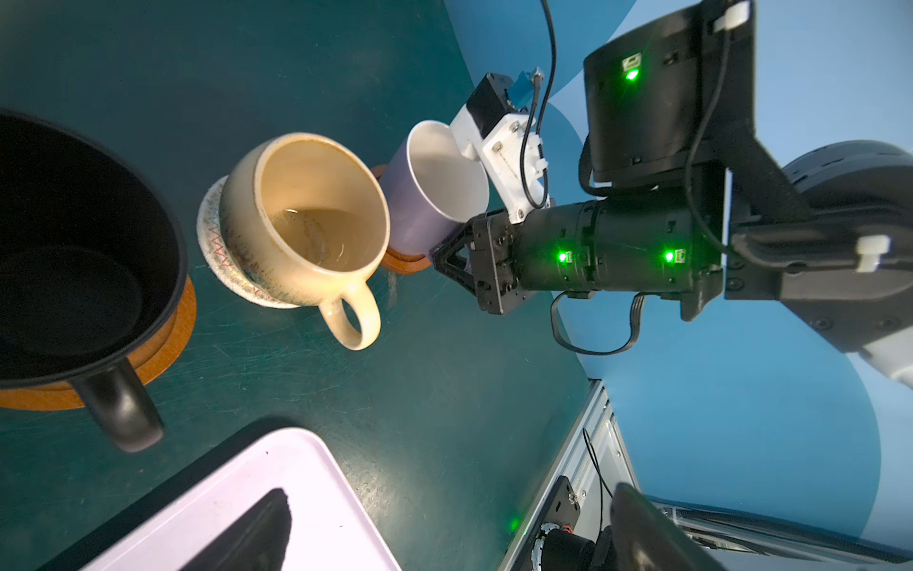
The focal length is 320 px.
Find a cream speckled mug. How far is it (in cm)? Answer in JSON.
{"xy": [302, 207], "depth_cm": 25.4}
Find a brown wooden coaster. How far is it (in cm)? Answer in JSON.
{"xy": [157, 353], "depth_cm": 19.6}
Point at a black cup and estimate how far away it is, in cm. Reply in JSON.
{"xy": [93, 256], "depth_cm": 18.2}
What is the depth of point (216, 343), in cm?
22.4
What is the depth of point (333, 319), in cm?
24.0
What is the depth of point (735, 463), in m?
0.538
